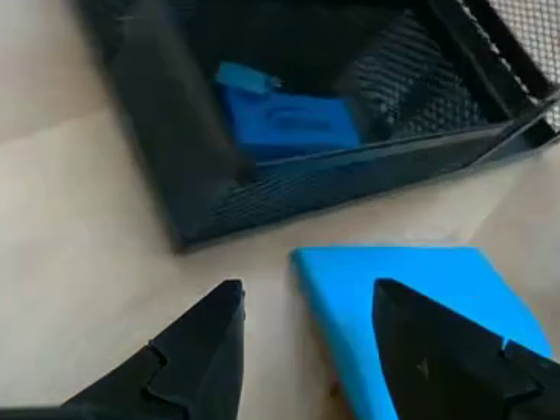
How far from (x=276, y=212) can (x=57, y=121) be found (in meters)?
0.059

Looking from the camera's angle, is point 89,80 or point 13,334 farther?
point 89,80

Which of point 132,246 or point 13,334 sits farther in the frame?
point 132,246

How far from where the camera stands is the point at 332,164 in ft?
0.358

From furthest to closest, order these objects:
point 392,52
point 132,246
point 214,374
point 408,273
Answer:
point 392,52, point 408,273, point 132,246, point 214,374

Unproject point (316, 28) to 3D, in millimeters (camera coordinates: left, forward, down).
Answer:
(-12, 157, -57)

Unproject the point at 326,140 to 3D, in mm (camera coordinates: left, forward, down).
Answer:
(-13, 147, -20)

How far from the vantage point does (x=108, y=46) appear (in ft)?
0.398

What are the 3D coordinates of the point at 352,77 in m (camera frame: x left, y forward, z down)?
(-0.026, 0.183, -0.049)

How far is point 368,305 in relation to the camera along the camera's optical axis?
13.1cm

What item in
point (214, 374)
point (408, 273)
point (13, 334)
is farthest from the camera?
point (408, 273)

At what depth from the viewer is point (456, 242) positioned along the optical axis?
0.583 feet

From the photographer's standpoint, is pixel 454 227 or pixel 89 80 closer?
pixel 89 80

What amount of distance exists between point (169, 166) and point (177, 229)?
15 millimetres

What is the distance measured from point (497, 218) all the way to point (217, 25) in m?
0.133

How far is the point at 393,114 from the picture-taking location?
0.578 ft

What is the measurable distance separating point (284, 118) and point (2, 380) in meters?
0.094

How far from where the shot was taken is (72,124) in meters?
0.121

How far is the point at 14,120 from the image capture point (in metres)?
0.114

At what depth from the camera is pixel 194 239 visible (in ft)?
0.382

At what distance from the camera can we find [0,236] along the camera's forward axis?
0.329 ft

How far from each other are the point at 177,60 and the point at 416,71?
0.314 ft

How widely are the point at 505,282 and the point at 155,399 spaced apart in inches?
6.12
